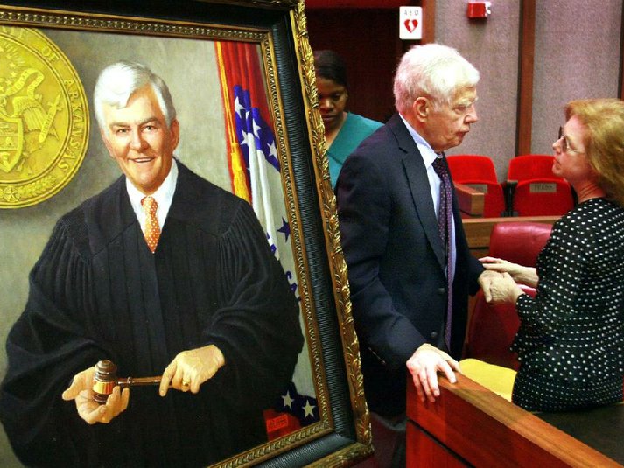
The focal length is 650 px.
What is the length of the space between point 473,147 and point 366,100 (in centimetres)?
132

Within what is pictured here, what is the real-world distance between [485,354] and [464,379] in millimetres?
957

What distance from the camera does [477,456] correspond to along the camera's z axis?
1142mm

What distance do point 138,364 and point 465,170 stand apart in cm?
494

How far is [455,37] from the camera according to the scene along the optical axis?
600 cm

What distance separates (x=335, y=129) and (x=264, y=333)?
1.43 meters

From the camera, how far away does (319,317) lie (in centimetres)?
109

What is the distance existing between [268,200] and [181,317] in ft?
0.77

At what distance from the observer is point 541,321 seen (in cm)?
148

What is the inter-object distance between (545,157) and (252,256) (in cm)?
530

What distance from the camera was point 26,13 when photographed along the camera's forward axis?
2.61 ft

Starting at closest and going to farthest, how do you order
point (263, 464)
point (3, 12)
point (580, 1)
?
point (3, 12)
point (263, 464)
point (580, 1)

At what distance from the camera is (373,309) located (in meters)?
1.38

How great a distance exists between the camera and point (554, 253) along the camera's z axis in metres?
1.50

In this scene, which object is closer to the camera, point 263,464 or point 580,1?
point 263,464

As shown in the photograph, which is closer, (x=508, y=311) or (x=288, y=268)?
(x=288, y=268)

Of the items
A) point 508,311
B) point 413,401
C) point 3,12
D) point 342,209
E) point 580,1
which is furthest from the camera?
point 580,1

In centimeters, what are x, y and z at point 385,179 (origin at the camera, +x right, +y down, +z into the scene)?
(17, -13, 152)

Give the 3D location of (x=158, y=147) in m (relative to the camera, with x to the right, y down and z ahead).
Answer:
(-0.21, -0.12, 0.92)

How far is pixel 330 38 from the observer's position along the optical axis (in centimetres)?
678

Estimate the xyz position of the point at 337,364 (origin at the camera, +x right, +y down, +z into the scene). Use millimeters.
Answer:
(43, 218, 1094)

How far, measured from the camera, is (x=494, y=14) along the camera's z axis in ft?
19.9

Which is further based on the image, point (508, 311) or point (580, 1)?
point (580, 1)
